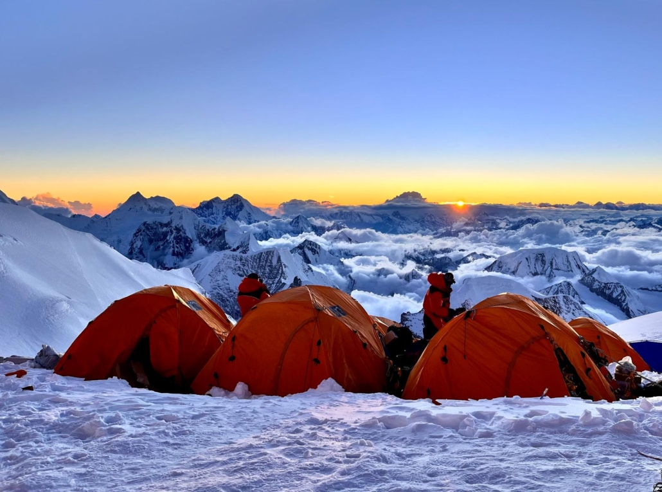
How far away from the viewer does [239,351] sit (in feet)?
30.3

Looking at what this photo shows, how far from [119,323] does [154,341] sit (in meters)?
0.84

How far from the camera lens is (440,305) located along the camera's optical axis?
1116 cm

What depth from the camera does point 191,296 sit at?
11.4 m

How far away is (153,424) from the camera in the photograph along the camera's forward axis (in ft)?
18.7

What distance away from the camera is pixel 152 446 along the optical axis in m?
4.93

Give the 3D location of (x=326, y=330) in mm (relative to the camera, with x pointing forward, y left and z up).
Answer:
(9211, 95, -1676)

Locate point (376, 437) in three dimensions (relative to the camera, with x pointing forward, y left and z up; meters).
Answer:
(5.04, -0.49, -2.07)

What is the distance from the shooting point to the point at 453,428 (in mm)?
5219

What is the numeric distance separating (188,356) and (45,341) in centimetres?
607

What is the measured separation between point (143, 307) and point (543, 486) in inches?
347

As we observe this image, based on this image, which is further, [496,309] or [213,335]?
[213,335]

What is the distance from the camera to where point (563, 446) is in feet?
14.8

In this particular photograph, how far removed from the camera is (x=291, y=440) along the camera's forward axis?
500cm

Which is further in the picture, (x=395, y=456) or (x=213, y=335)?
(x=213, y=335)

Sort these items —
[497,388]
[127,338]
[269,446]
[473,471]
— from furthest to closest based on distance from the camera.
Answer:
1. [127,338]
2. [497,388]
3. [269,446]
4. [473,471]

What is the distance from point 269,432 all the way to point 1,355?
10.2 metres

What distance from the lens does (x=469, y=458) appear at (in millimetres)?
4270

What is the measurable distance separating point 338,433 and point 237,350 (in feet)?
14.8

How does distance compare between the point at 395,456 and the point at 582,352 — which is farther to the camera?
the point at 582,352

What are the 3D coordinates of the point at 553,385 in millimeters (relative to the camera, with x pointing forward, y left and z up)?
(7742, -3697, -2315)

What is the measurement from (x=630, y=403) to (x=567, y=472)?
3143mm

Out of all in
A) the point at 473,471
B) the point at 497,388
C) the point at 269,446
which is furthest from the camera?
the point at 497,388
